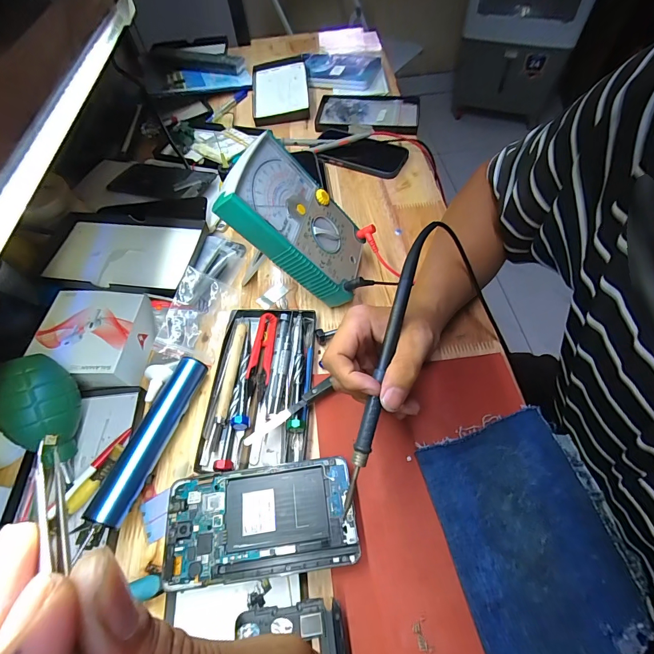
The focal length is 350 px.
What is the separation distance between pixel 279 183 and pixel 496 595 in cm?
39.2

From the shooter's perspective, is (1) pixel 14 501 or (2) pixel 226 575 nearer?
(2) pixel 226 575

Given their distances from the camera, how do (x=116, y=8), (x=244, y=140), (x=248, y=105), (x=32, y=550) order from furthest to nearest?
(x=248, y=105) → (x=244, y=140) → (x=116, y=8) → (x=32, y=550)

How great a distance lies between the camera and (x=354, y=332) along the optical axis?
0.270 meters

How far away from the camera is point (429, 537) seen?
283 millimetres

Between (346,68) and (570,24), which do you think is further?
(570,24)

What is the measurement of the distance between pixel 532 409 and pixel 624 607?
0.145 metres

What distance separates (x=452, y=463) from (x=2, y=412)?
0.376 metres

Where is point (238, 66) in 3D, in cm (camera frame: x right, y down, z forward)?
(-18.8, -55.5, 75.1)

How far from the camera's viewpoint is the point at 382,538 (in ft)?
0.927

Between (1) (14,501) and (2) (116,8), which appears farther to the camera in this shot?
(1) (14,501)

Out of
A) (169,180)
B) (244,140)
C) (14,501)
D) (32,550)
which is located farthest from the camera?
(244,140)

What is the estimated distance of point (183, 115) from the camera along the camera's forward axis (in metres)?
0.693

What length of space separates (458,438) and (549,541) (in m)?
0.096

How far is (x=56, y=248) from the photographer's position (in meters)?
0.430

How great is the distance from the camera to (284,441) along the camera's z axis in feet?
1.059

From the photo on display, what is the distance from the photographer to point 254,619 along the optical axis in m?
0.250

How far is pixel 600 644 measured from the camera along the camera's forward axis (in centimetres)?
23.9

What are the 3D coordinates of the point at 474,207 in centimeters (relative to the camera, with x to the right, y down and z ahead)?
(16.6, -13.4, 39.8)

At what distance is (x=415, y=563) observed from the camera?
273 mm

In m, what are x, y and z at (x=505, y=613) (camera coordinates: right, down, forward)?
(0.127, 0.204, 0.252)

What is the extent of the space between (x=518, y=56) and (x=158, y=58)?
5.236 ft

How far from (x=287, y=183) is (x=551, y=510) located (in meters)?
0.377
